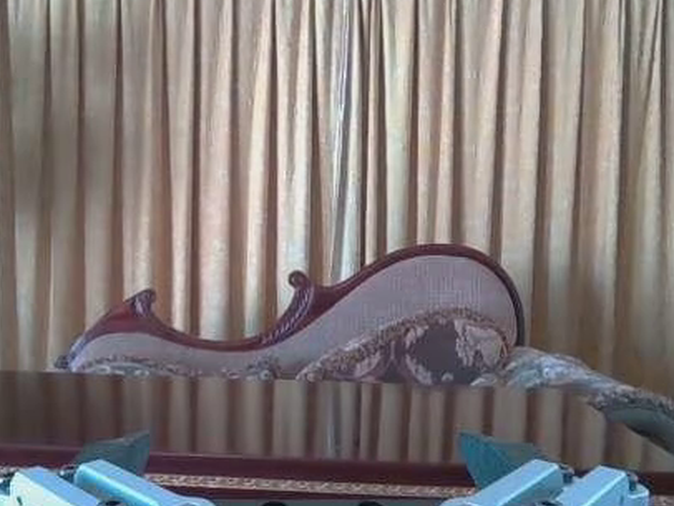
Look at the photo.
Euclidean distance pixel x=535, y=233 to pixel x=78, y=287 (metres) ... 2.07
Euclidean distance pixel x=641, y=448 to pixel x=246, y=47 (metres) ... 2.49
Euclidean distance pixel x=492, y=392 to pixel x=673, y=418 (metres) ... 0.62
